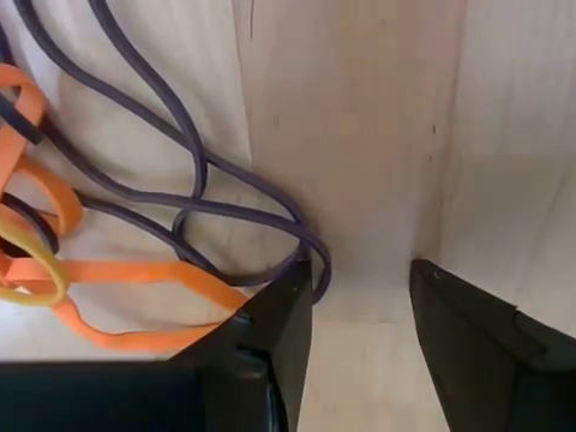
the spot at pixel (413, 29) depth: 7.6 centimetres.
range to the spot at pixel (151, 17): 8.7 centimetres.
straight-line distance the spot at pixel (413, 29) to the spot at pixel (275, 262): 6.7 centimetres.
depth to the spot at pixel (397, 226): 9.7 centimetres.
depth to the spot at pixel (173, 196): 10.3 centimetres.
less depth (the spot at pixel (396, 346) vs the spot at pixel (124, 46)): The spot at pixel (124, 46).
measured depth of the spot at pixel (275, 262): 11.0 centimetres.
